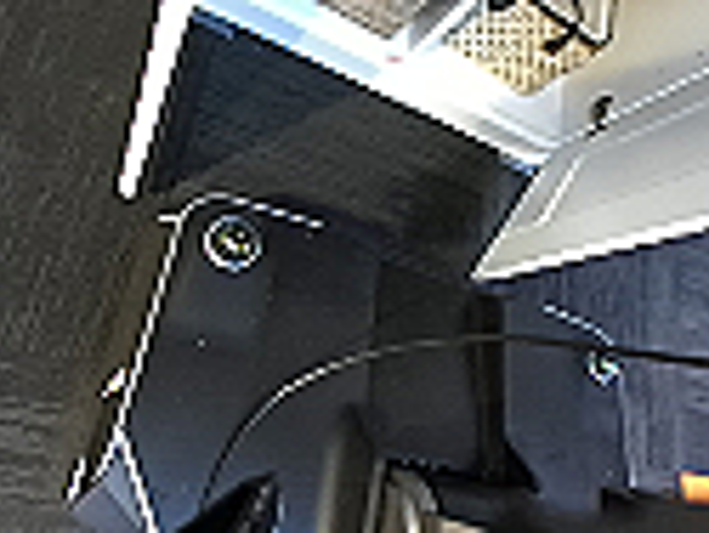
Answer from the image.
Looking at this photo, what's the depth of the spot at pixel (207, 371), in mm? Reply in plain English.
=> Estimated at 460mm.
Range to the spot at pixel (87, 303), in mm? Reply in plain English.
=> Approximately 701mm.
Find the depth of the spot at pixel (235, 252). In mm, please. Reply in plain English.
=> The spot at pixel (235, 252) sits about 504mm away.
Tell me the distance between the camera and the spot at pixel (138, 484). In mm, please. Reply in plain English.
=> It's 401mm away.
Find out if the spot at pixel (621, 138) is farther than 400mm from the camera
=> yep
